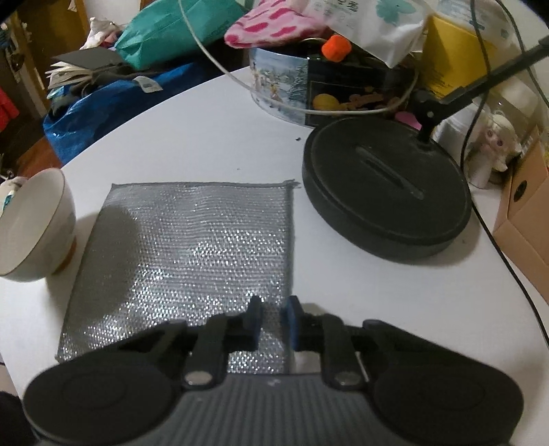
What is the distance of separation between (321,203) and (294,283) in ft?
0.215

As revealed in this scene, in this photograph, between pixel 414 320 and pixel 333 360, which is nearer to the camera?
pixel 333 360

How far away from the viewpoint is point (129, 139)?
0.915 ft

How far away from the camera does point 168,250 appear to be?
19.3 cm

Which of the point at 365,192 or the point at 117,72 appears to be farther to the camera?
the point at 117,72

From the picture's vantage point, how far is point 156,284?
0.179 m

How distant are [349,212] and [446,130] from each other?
152 mm

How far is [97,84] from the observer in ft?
1.056

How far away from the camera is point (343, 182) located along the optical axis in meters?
0.188

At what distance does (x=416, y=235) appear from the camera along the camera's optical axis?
163 millimetres

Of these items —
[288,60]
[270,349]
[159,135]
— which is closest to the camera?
[270,349]

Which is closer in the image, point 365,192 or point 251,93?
point 365,192

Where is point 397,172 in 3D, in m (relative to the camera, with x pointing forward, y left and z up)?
(0.192, -0.102, 0.057)

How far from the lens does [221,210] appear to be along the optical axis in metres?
0.212

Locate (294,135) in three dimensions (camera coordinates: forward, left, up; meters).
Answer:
(0.264, -0.021, 0.116)

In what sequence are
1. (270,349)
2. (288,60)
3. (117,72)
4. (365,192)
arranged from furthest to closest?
(117,72) > (288,60) > (365,192) > (270,349)

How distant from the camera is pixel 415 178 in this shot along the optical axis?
18.9 centimetres

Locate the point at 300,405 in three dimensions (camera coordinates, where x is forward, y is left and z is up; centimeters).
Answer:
(4.4, -0.5, -3.3)

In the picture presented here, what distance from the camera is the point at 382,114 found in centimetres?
23.6

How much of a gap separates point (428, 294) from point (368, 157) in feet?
0.406

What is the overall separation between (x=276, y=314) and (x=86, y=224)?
0.689 feet

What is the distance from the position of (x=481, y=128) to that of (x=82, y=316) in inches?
16.05

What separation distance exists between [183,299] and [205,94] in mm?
305
